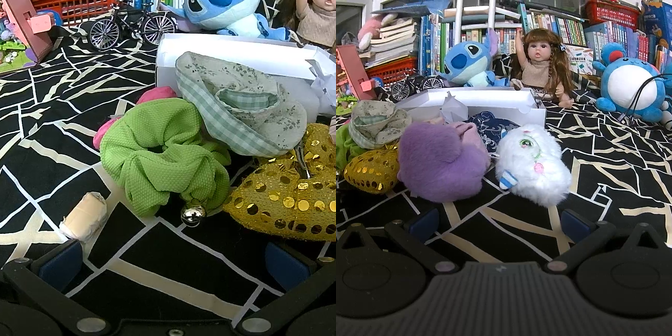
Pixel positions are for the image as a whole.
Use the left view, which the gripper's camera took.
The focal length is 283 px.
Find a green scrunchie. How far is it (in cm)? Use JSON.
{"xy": [162, 161], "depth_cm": 14.8}
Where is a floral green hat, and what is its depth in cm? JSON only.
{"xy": [237, 103], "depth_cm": 16.7}
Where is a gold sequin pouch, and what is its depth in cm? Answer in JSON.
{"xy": [298, 194], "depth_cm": 14.2}
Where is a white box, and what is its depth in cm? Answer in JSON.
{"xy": [237, 55], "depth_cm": 44.2}
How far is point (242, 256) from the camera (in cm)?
15.1
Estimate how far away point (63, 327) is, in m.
0.058
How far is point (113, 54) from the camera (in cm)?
45.8
